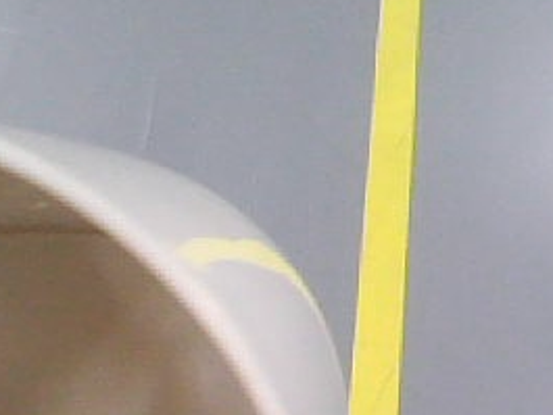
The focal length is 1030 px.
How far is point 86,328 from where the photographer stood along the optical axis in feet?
0.590

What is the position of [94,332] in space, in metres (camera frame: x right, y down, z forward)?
(-0.031, 0.022, 0.180)

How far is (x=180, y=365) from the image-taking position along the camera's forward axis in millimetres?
177

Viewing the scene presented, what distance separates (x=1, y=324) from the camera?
18.0cm

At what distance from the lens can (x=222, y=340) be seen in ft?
0.333

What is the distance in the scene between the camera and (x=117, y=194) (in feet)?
0.361

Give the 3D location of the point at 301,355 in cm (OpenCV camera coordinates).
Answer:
(0.3, 1.7, 12.0)

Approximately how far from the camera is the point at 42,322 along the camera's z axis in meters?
0.179

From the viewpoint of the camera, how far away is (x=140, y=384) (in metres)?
0.178

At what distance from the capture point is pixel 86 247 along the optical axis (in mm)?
176

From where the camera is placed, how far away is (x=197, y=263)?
0.362 feet
